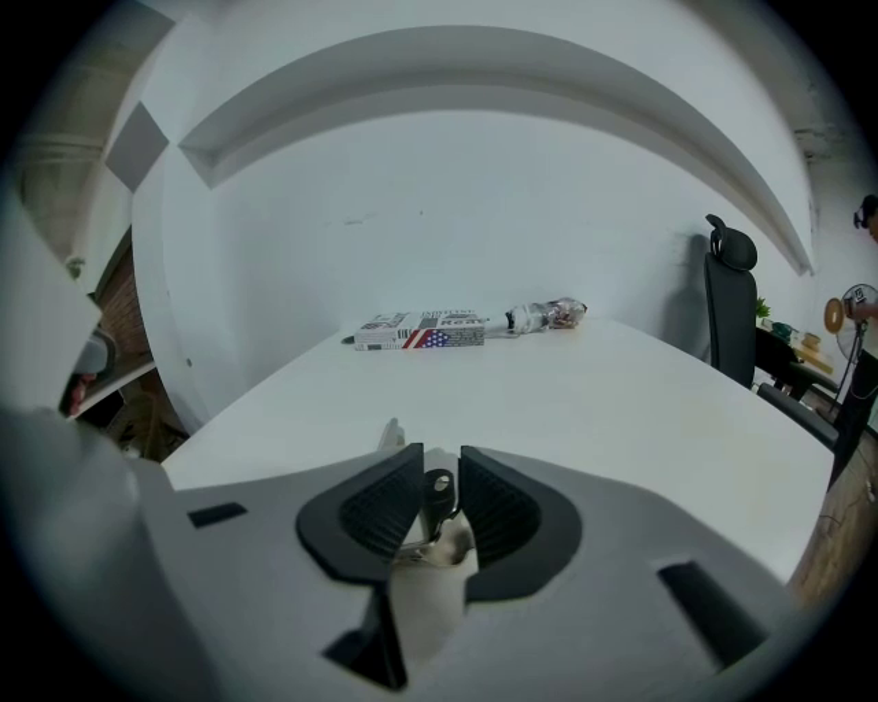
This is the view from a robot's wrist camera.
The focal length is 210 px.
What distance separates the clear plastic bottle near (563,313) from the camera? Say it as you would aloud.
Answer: forty-four centimetres
